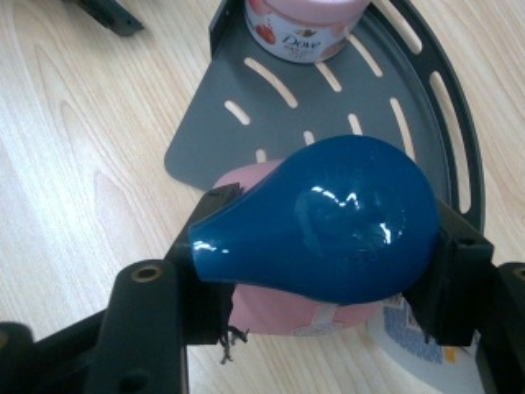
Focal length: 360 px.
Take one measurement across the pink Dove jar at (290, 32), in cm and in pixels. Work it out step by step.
Real size: about 7.7 cm
Edge pixels: (250, 32), (350, 32)
Apparent size = 350 - 250 = 100 px
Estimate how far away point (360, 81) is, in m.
0.292
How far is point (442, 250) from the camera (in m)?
0.076
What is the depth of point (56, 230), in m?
0.238
